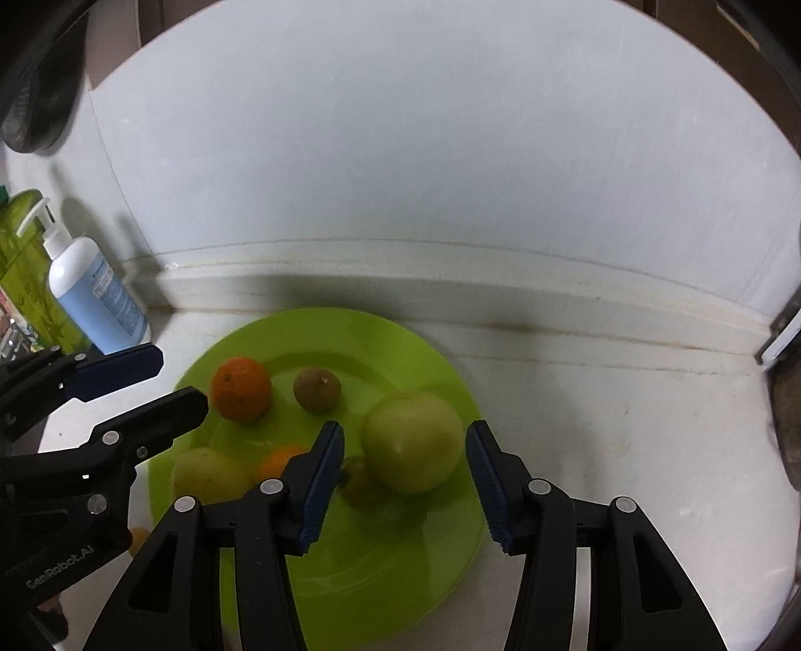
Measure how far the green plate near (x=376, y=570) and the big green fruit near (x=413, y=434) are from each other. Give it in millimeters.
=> 80 mm
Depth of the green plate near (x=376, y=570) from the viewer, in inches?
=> 5.1 in
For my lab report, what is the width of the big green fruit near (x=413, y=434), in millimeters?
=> 50 mm
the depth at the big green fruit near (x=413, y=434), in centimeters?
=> 13.5 cm
